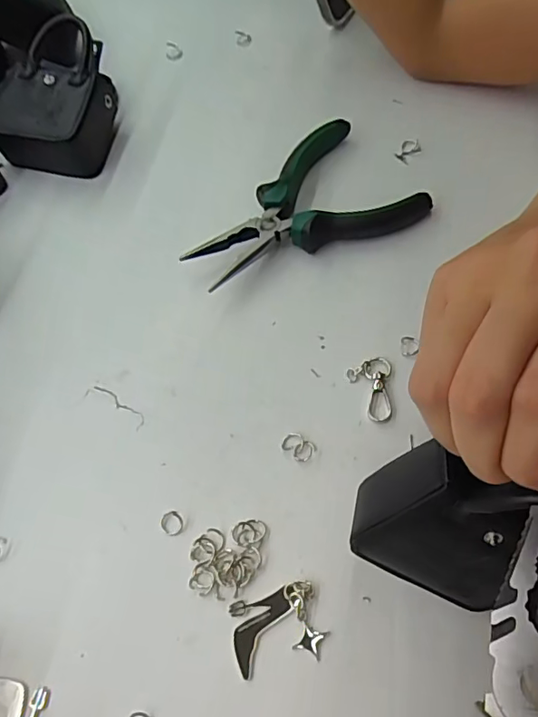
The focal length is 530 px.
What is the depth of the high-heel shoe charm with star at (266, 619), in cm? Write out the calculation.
Opposite edges: (236, 661), (329, 632)
Actual size across the view ≈ 4.6 cm
Size in pixels = √((329 - 236)² + (661 - 632)²) = 97 px
Depth = focal length · actual size / size in pixels = 530 · 4.6 / 97 = 25.1 cm
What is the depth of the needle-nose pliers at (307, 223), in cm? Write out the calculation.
Opposite edges: (193, 259), (341, 118)
Actual size across the view ≈ 13.2 cm
Size in pixels = √((341 - 193)² + (259 - 118)²) = 204 px
Depth = focal length · actual size / size in pixels = 530 · 13.2 / 204 = 34.3 cm
